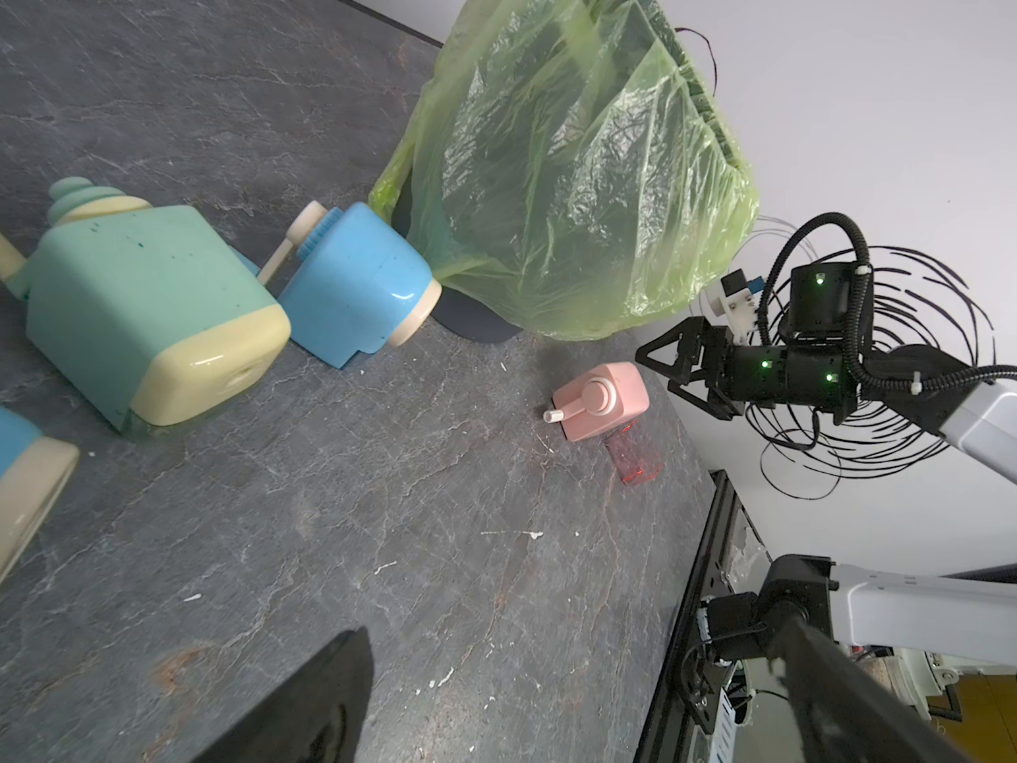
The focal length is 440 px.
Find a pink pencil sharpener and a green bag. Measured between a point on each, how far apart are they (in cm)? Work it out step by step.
Pink pencil sharpener: pixel (602, 399), depth: about 41.9 cm
Green bag: pixel (584, 199), depth: about 23.5 cm
Gap in the image plane: about 10.3 cm
Depth gap = 41.9 - 23.5 = 18.4 cm
Total distance = sqrt(gap in the image plane^2 + depth gap^2) = sqrt(10.3^2 + 18.4^2) = 21.1 cm
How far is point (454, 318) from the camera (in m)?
0.376
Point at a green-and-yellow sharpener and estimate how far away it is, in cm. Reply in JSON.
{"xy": [158, 322], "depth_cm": 16.0}
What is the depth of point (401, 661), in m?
0.255
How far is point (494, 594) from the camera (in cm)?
32.0
